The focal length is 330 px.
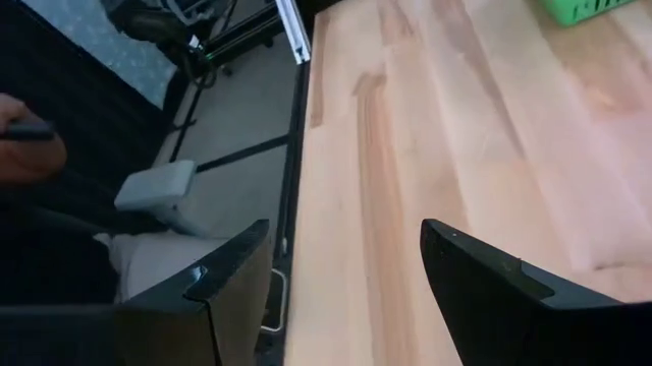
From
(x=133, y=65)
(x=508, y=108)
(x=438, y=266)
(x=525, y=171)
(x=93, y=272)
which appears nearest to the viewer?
(x=438, y=266)

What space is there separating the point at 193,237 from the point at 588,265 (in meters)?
0.673

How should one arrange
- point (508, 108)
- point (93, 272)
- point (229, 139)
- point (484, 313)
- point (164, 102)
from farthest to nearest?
point (164, 102)
point (229, 139)
point (93, 272)
point (508, 108)
point (484, 313)

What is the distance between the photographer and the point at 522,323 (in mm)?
63

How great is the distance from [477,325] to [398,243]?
0.536 feet

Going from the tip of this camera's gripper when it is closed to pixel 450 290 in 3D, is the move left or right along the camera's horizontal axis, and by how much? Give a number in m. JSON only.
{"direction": "right", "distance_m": 0.023}

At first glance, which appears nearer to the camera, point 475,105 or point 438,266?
point 438,266

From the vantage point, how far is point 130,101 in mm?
2210

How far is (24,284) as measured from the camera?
50.3cm

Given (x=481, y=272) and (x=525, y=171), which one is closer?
(x=481, y=272)

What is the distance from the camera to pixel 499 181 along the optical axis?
0.225 m

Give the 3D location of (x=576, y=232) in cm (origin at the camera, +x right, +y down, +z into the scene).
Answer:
(14.4, 3.0, 18.8)

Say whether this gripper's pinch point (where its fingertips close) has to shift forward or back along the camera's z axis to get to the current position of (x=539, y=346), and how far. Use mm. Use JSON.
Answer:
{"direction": "back", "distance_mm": 50}

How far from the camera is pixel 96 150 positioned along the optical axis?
6.401ft

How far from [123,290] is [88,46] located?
6.562 feet

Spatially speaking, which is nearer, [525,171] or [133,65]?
[525,171]

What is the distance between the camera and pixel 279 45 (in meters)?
2.333

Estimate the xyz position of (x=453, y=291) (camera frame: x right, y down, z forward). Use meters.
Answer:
(0.034, 0.029, 0.086)

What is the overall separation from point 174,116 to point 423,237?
2.736 meters

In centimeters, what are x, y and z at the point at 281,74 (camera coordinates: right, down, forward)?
(-26.4, -66.7, 209.7)

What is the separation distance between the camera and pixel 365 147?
0.303 m

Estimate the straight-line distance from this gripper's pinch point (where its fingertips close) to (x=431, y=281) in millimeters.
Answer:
27

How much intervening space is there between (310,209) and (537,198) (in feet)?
0.565

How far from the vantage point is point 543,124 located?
9.07 inches

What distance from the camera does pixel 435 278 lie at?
9.6cm

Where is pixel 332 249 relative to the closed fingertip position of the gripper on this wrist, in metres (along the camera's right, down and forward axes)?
(-0.003, 0.037, 0.155)

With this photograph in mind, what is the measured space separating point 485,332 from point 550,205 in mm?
165
